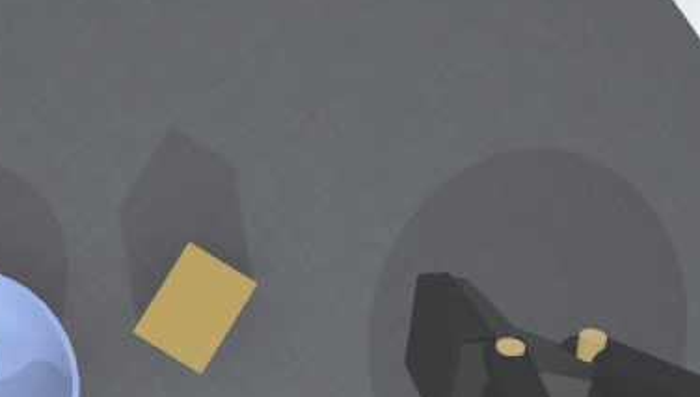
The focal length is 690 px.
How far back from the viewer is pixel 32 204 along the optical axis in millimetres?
311

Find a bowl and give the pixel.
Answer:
(17, 379)

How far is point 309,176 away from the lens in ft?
1.123

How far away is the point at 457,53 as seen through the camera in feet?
1.208

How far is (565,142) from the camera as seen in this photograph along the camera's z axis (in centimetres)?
37.6

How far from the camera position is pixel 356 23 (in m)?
0.358

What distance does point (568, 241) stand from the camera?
0.368 meters

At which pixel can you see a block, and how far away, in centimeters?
(194, 308), 29.7 centimeters
